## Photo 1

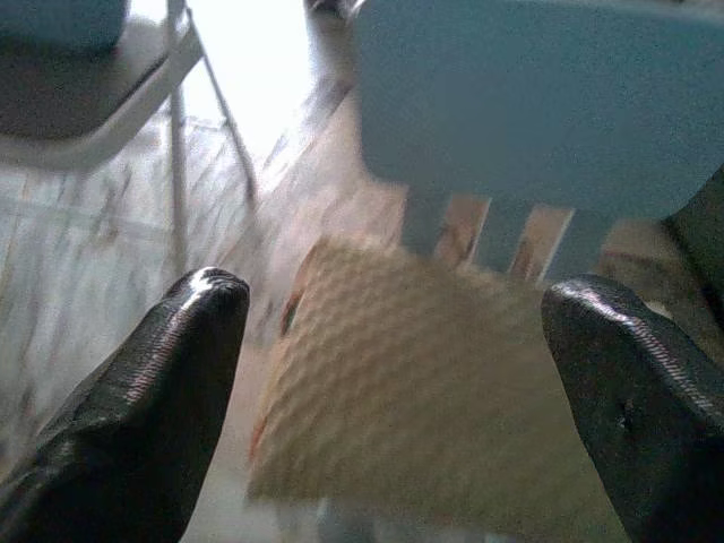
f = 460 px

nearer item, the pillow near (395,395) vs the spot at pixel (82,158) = The pillow near (395,395)
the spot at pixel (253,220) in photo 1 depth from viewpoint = 102.9cm
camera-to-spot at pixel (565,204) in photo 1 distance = 47.7cm
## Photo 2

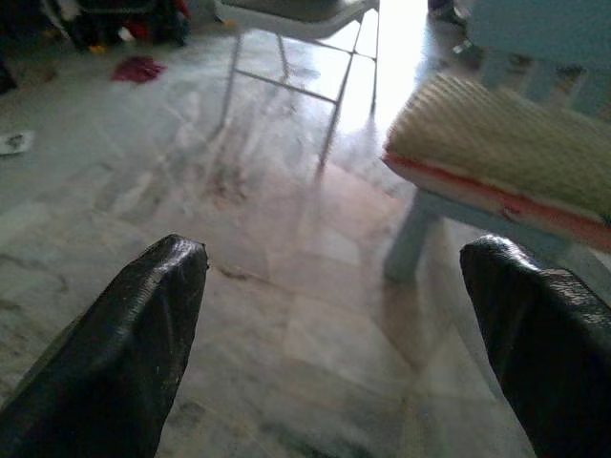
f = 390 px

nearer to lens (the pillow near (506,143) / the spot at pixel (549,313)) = The spot at pixel (549,313)
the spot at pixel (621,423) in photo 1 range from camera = 7.4cm
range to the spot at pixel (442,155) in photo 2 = 64.3cm
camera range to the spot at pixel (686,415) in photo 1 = 6.0cm
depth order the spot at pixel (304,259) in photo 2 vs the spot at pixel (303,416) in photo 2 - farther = The spot at pixel (304,259) in photo 2
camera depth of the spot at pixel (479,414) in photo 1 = 39.4cm
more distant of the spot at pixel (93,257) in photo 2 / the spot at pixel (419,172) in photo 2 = The spot at pixel (93,257) in photo 2
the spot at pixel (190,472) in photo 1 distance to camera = 7.5cm
